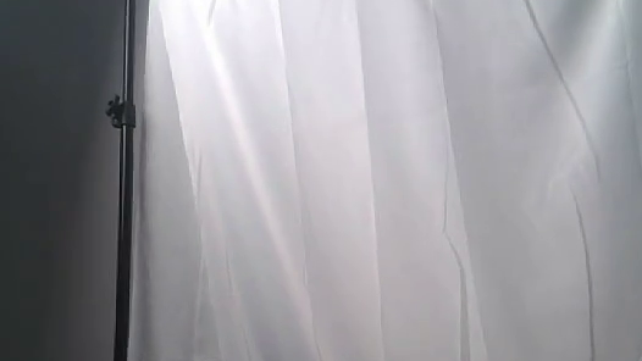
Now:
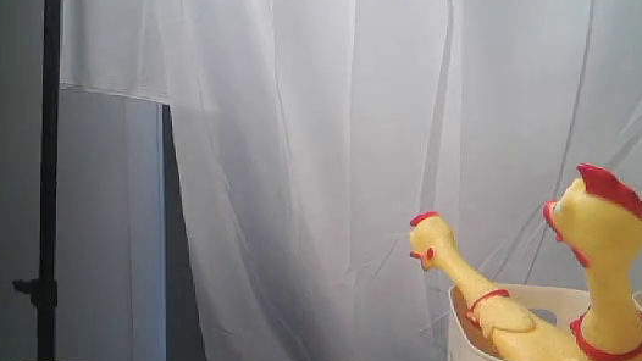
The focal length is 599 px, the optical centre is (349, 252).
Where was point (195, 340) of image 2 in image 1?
out of view
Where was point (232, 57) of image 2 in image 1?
[275, 324]
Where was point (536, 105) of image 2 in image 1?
[554, 341]
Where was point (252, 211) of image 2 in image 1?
out of view
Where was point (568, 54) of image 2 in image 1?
[573, 294]
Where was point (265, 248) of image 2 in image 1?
out of view
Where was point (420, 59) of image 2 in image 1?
[441, 311]
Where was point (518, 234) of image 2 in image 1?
out of view
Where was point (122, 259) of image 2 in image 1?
out of view
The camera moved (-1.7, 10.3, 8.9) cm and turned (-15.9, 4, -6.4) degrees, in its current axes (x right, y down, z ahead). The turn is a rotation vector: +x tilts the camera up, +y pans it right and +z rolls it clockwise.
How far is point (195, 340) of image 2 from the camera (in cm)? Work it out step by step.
Match in image 1: out of view, so can't triangulate
Depth by eye ≈ 104.1 cm
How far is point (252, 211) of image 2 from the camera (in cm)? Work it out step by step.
Match in image 1: out of view, so can't triangulate
Depth by eye ≈ 90.9 cm
